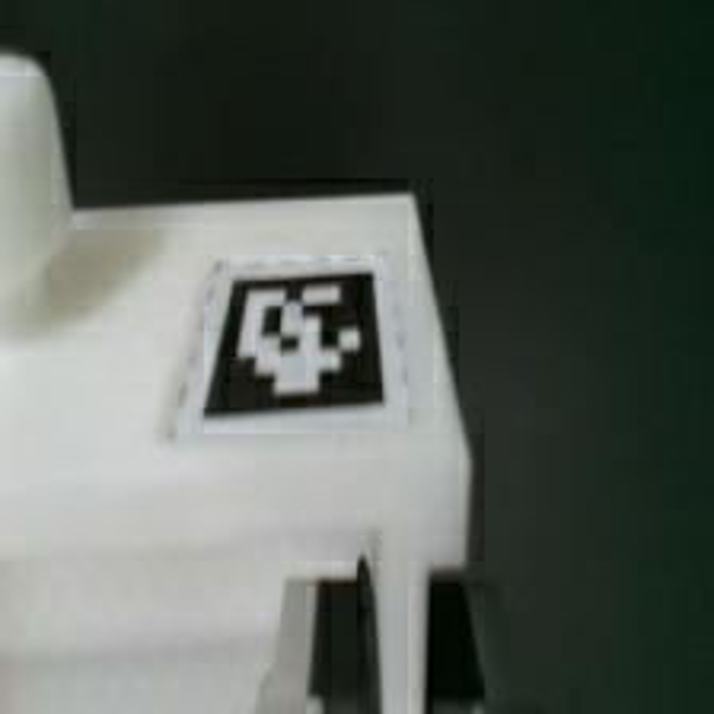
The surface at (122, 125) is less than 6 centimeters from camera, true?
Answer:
no
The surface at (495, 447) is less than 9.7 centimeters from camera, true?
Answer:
no
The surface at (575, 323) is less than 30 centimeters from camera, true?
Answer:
yes
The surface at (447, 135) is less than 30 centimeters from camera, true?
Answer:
yes
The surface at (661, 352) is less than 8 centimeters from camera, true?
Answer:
no
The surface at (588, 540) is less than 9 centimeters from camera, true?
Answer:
no
